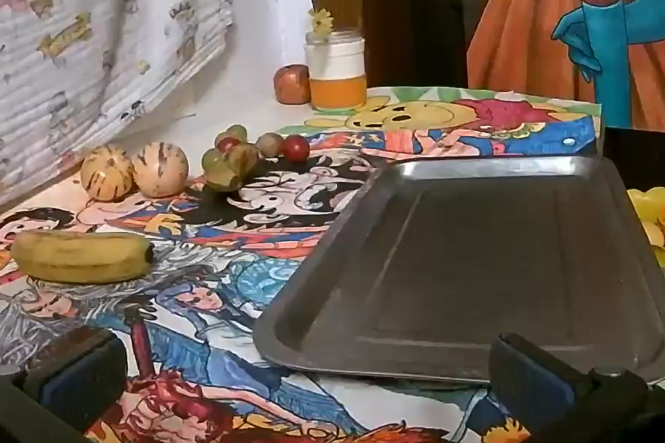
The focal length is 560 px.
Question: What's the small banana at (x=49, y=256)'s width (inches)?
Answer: The physical width of the small banana at (x=49, y=256) comes out to 1.3 in.

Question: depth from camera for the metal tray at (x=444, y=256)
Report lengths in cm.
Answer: The distance between the lens and the metal tray at (x=444, y=256) is 34.2 cm.

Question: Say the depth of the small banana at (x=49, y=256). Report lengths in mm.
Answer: The depth of the small banana at (x=49, y=256) is 350 mm.

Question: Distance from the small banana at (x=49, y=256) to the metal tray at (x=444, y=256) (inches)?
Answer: Measured in 3D, the distance from the metal tray at (x=444, y=256) to the small banana at (x=49, y=256) is 10.2 in.

